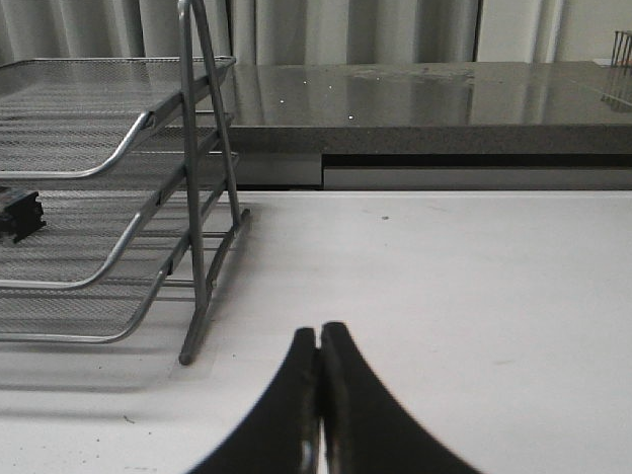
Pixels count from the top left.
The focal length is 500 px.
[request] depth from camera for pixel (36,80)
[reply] 582 millimeters
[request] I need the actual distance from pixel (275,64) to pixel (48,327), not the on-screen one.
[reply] 1045 millimeters
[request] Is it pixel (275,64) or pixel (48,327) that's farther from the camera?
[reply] pixel (275,64)
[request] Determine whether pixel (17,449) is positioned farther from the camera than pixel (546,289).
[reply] no
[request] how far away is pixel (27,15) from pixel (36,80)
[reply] 878 millimeters
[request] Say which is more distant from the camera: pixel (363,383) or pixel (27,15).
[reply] pixel (27,15)
